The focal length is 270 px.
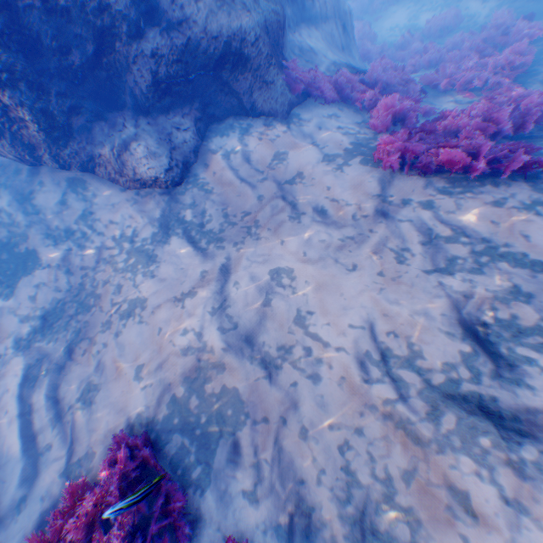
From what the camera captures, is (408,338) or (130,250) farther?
(130,250)

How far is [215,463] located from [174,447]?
21.6 inches

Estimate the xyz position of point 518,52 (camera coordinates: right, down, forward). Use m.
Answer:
(6.61, -5.86, 7.26)

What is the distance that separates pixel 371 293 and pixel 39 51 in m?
6.79

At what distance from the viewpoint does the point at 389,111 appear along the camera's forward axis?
555cm

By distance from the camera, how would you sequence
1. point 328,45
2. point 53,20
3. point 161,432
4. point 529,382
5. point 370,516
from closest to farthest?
point 370,516 → point 529,382 → point 161,432 → point 53,20 → point 328,45

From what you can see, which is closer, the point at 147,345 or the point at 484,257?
the point at 484,257

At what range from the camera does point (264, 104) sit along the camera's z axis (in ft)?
20.5

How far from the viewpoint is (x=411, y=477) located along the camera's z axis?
2.37 meters

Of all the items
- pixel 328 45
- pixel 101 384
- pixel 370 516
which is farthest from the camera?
pixel 328 45

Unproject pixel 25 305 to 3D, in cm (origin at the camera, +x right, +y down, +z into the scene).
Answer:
(-463, 63, 512)

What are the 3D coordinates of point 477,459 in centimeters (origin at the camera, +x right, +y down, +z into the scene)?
(176, 160, 232)

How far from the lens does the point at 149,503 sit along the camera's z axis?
2832 mm

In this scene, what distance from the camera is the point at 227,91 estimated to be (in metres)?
6.12

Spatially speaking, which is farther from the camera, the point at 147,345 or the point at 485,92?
the point at 485,92

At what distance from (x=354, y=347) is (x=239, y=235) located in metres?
2.69

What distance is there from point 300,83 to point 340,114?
3.92 ft

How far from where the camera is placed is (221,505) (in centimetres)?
265

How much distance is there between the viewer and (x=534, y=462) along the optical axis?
2209mm

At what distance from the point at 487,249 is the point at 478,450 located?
226 cm

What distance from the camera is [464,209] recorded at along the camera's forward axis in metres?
3.83

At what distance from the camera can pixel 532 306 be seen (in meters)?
2.86

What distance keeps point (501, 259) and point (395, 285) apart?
4.08 feet
